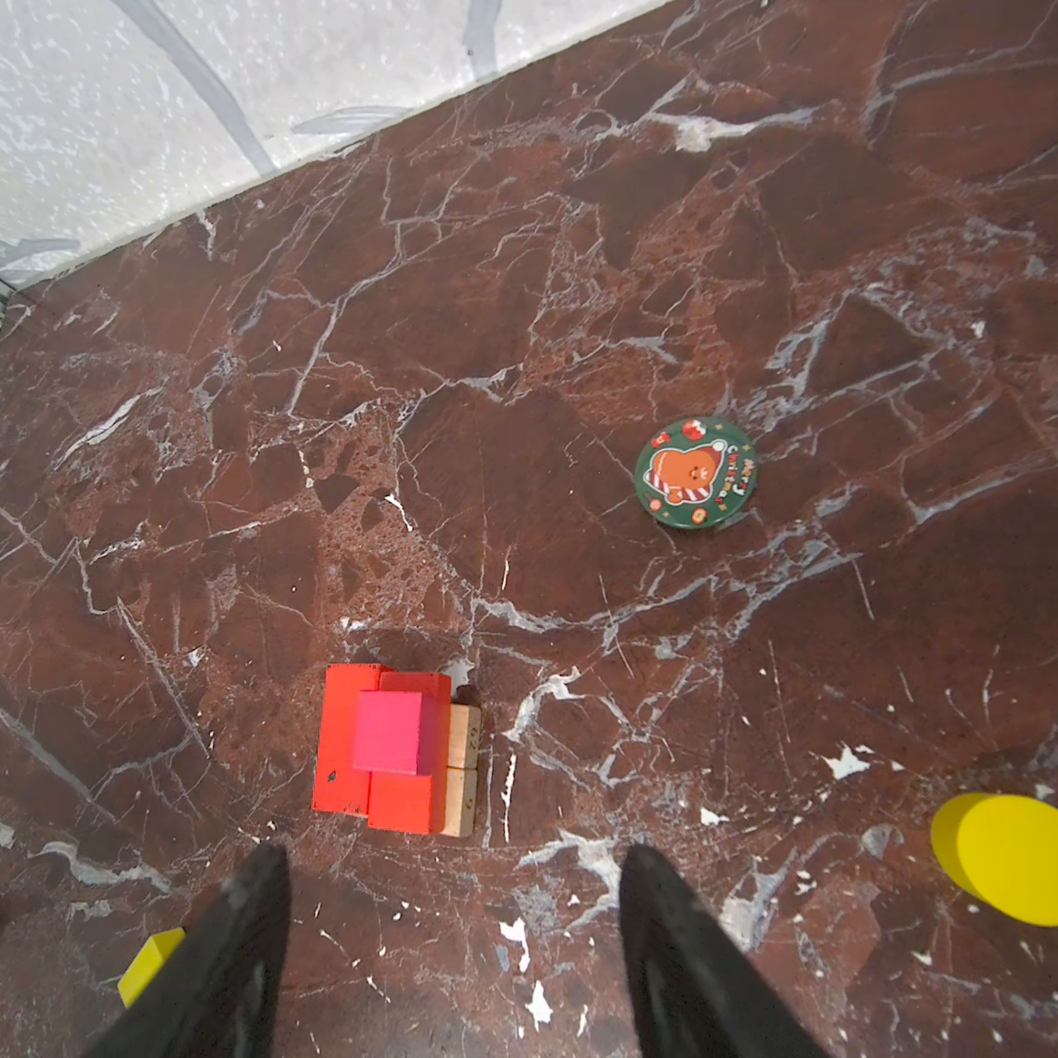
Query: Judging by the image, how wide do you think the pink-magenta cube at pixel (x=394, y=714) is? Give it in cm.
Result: Width-wise, the pink-magenta cube at pixel (x=394, y=714) comes in at 3 cm.
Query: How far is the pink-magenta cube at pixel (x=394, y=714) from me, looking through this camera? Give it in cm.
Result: The range from the camera to the pink-magenta cube at pixel (x=394, y=714) is 24 cm.
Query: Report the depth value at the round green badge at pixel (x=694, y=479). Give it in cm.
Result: The distance from the camera to the round green badge at pixel (x=694, y=479) is 26 cm.
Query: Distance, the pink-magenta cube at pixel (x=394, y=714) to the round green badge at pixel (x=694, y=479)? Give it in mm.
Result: Measured point to point, the pink-magenta cube at pixel (x=394, y=714) and the round green badge at pixel (x=694, y=479) are 157 mm apart.
